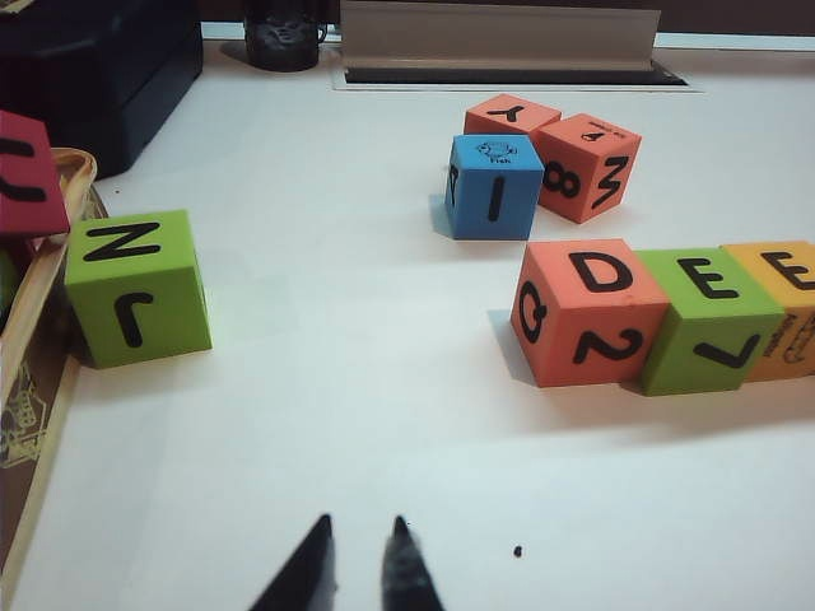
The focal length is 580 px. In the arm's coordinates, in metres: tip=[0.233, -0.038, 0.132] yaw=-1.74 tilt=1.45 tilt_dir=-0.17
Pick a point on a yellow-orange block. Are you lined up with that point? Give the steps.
Yellow-orange block: at (782, 266)
Spot straight below the gripper: below the picture
Offset right in the picture ≈ 0.183 m
Offset up in the picture ≈ 0.188 m
Picture right, in the arm's axes = (cos(yaw), sin(yaw)) = (cos(-1.74), sin(-1.74)) = (-0.168, -0.986)
Picture up, in the arm's axes = (-sin(yaw), cos(yaw)) = (0.986, -0.168)
Move = offset right · picture right + offset up · picture up = 0.183 · (-0.168, -0.986) + 0.188 · (0.986, -0.168) = (0.155, -0.212) m
Goal = tip + move = (0.233, -0.038) + (0.155, -0.212) = (0.388, -0.250) m
Distance to move = √(0.155² + (-0.212)²) = 0.263 m
Lined up (within 0.02 m)? 0.263 ≥ 0.02, so no
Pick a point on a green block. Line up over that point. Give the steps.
Green block: at (134, 287)
Spot straight below the gripper: below the picture
Offset right in the picture ≈ -0.114 m
Offset up in the picture ≈ 0.149 m
Picture right, in the arm's axes = (cos(yaw), sin(yaw)) = (cos(-1.74), sin(-1.74)) = (-0.168, -0.986)
Picture up, in the arm's axes = (-sin(yaw), cos(yaw)) = (0.986, -0.168)
Move = offset right · picture right + offset up · picture up = -0.114 · (-0.168, -0.986) + 0.149 · (0.986, -0.168) = (0.166, 0.087) m
Goal = tip + move = (0.233, -0.038) + (0.166, 0.087) = (0.399, 0.049) m
Distance to move = √(0.166² + 0.087²) = 0.187 m
Lined up before the move (within 0.02 m)? 0.187 ≥ 0.02, so no
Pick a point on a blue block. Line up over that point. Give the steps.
Blue block: at (497, 171)
Spot straight below the gripper: below the picture
Offset right in the picture ≈ 0.053 m
Offset up in the picture ≈ 0.272 m
Picture right, in the arm's axes = (cos(yaw), sin(yaw)) = (cos(-1.74), sin(-1.74)) = (-0.168, -0.986)
Picture up, in the arm's axes = (-sin(yaw), cos(yaw)) = (0.986, -0.168)
Move = offset right · picture right + offset up · picture up = 0.053 · (-0.168, -0.986) + 0.272 · (0.986, -0.168) = (0.259, -0.098) m
Goal = tip + move = (0.233, -0.038) + (0.259, -0.098) = (0.492, -0.136) m
Distance to move = √(0.259² + (-0.098)²) = 0.277 m
Lined up before the move (within 0.02 m)? 0.277 ≥ 0.02, so no
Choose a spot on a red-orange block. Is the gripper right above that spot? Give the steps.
Red-orange block: at (590, 308)
Spot straight below the gripper: below the picture
Offset right in the picture ≈ 0.081 m
Offset up in the picture ≈ 0.147 m
Picture right, in the arm's axes = (cos(yaw), sin(yaw)) = (cos(-1.74), sin(-1.74)) = (-0.168, -0.986)
Picture up, in the arm's axes = (-sin(yaw), cos(yaw)) = (0.986, -0.168)
Move = offset right · picture right + offset up · picture up = 0.081 · (-0.168, -0.986) + 0.147 · (0.986, -0.168) = (0.131, -0.105) m
Goal = tip + move = (0.233, -0.038) + (0.131, -0.105) = (0.364, -0.143) m
Distance to move = √(0.131² + (-0.105)²) = 0.168 m
Lined up (within 0.02 m)? 0.168 ≥ 0.02, so no
